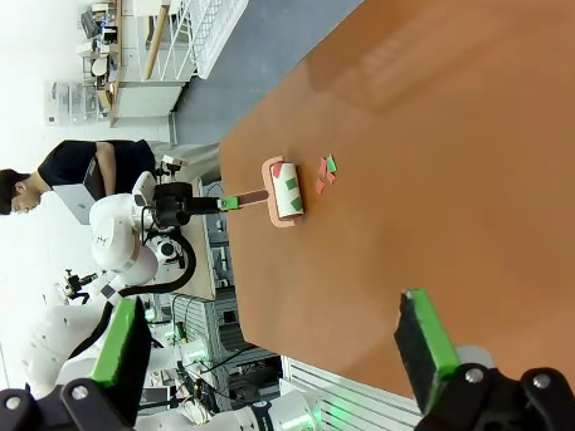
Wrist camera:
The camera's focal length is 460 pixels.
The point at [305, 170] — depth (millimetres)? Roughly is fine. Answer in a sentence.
The depth at the point at [305, 170] is 881 millimetres.
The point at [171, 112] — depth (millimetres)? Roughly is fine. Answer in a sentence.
The depth at the point at [171, 112] is 4991 millimetres.
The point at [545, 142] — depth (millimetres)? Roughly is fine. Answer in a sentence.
The depth at the point at [545, 142] is 400 millimetres.
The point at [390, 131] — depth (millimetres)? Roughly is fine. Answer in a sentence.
The depth at the point at [390, 131] is 627 millimetres.
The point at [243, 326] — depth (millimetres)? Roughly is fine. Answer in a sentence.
The depth at the point at [243, 326] is 1324 millimetres.
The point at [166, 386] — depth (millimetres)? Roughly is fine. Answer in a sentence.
The depth at the point at [166, 386] is 2536 millimetres.
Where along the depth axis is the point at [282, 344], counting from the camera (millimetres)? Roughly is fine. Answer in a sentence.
The z-distance from the camera to the point at [282, 344] is 1070 millimetres.
